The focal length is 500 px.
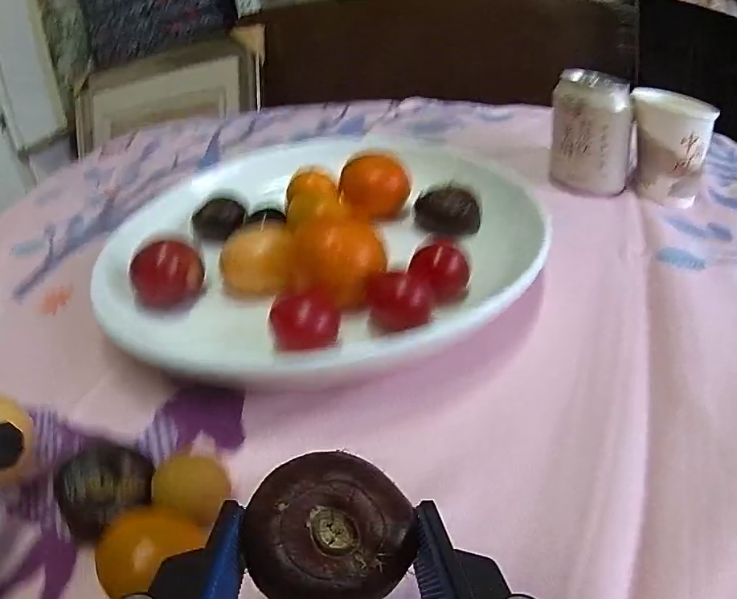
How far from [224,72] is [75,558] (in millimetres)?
1218

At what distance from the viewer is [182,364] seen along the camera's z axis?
7.00 inches

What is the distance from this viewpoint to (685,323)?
0.720 feet

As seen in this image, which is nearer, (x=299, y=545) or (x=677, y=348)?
(x=299, y=545)

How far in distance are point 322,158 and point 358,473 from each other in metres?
0.298

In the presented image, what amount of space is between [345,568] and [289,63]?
3.984ft

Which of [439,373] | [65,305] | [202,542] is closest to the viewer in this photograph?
[202,542]

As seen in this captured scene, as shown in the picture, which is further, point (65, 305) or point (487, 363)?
point (65, 305)

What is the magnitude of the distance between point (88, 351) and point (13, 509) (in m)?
0.103

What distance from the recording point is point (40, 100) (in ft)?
3.913

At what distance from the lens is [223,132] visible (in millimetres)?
557

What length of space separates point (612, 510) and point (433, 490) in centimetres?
6.6

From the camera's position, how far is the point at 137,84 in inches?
47.19

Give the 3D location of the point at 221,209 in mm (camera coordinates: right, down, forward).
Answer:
(-93, -60, 306)

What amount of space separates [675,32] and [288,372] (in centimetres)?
104.1

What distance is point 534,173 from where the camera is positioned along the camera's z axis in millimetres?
391

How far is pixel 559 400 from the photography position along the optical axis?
0.193m

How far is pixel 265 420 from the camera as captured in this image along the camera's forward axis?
0.642 ft

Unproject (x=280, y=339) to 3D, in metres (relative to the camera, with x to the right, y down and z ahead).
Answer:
(-0.036, 0.016, 0.205)

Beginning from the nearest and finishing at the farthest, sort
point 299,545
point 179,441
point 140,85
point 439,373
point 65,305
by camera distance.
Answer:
point 299,545
point 179,441
point 439,373
point 65,305
point 140,85

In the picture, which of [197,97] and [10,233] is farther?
[197,97]

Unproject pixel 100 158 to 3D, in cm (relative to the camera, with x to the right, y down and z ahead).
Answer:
(-35.3, -20.6, 58.5)

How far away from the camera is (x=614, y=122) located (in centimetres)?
31.8
